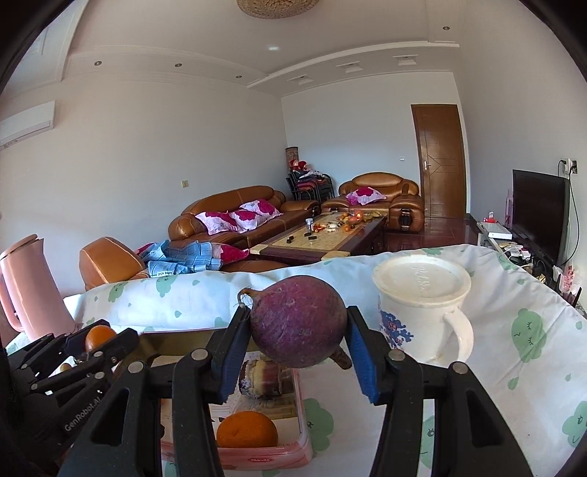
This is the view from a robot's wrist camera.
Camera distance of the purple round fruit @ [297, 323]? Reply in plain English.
About 0.09 meters.

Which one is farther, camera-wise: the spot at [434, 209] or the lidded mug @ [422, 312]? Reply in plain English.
the spot at [434, 209]

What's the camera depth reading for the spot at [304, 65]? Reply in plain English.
Around 2.73 meters.

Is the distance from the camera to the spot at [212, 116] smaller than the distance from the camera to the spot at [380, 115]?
yes

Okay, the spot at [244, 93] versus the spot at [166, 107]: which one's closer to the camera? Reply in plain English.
Should be the spot at [166, 107].

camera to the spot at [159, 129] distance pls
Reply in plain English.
It's about 2.17 meters away.

